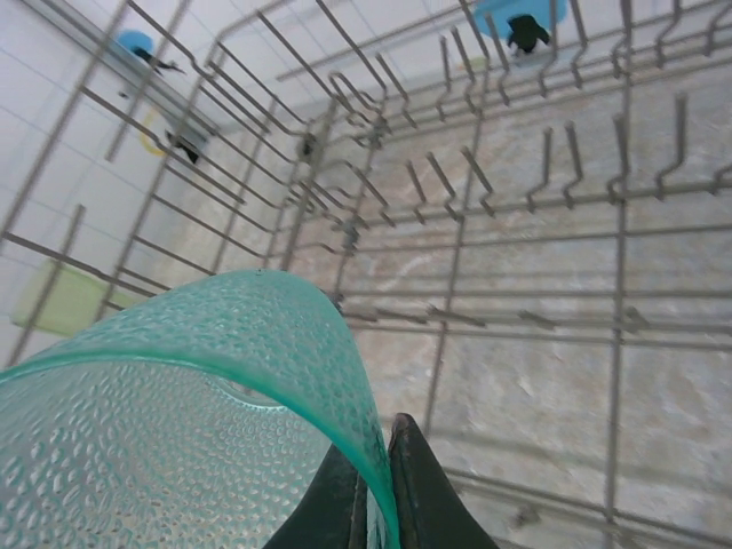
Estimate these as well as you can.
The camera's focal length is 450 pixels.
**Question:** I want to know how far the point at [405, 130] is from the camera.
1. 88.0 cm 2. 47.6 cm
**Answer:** 2

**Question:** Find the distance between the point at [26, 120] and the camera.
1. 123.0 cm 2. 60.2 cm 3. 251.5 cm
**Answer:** 2

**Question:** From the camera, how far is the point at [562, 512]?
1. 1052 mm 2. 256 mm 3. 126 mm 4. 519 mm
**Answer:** 2

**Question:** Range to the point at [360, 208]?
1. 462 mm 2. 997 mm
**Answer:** 1

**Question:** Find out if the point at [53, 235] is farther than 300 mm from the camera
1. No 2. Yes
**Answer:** 2

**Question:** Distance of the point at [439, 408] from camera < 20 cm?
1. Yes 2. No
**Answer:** 2

